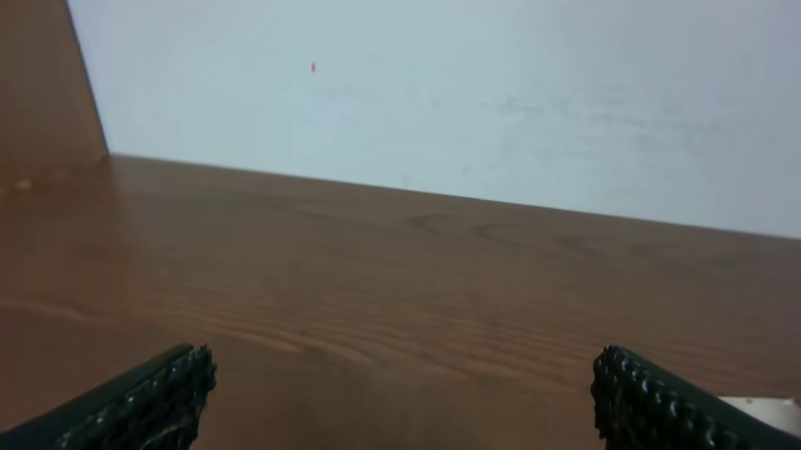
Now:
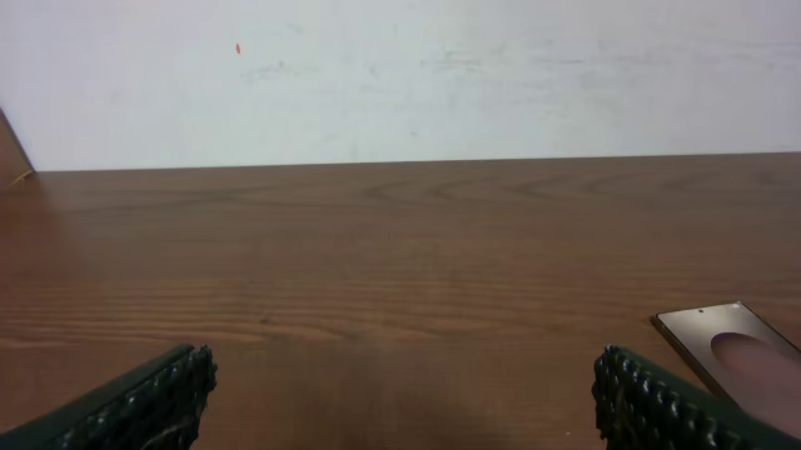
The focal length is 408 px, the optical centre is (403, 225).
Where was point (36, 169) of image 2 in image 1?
[111, 151]
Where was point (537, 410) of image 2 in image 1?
out of view
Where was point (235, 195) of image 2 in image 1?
[287, 204]
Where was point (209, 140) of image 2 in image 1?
[270, 148]
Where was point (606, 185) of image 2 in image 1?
[654, 249]
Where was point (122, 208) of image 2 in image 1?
[181, 199]
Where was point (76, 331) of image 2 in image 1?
[130, 312]
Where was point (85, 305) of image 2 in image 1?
[140, 288]
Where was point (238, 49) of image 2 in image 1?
[313, 68]
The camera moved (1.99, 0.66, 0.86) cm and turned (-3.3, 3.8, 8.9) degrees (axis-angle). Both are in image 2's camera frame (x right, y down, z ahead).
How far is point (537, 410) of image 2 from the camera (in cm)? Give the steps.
Match in image 1: out of view, so can't triangulate
Estimated depth ~ 25.9 cm
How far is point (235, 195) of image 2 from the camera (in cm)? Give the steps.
Match in image 1: (287, 204)
Lens distortion: small
Corrected for the turn = (287, 204) rotated by (3.3, -3.8, -8.9) degrees = (253, 201)
Disparity in x = 253 - 235 = 18 px
Pixels from centre = 253 - 403 = -150 px
Depth = (focal length * move right - pixels from centre * move ahead) / disparity = (408 * 1.99 - (-150) * 0.86) / 18 = (811.92 - (-129)) / 18 = 940.92 / 18 = 52.3 cm
